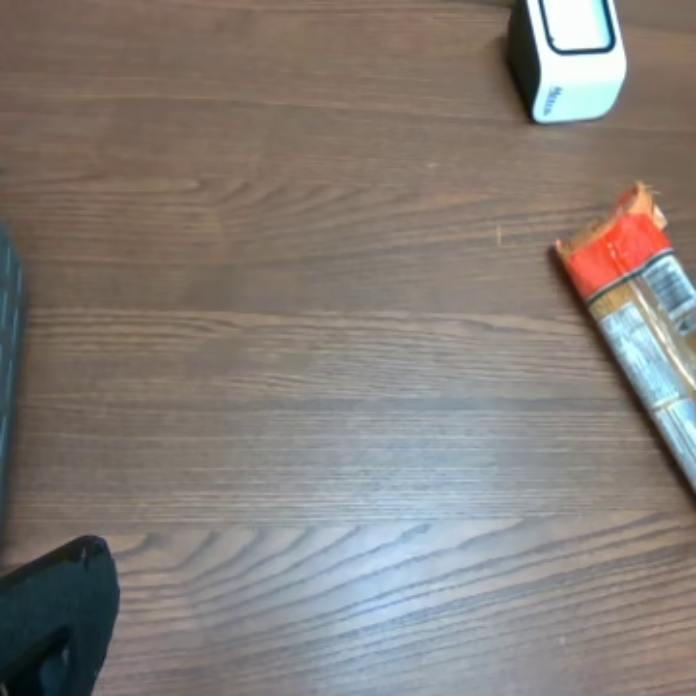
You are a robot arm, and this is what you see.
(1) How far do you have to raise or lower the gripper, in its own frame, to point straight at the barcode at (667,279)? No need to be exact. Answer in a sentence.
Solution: The up/down move of the end effector in its own frame that lines it up with the barcode at (667,279) is 9 cm down.
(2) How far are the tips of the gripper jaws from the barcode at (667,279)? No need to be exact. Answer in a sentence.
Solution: The fingertips are 45 cm from the barcode at (667,279).
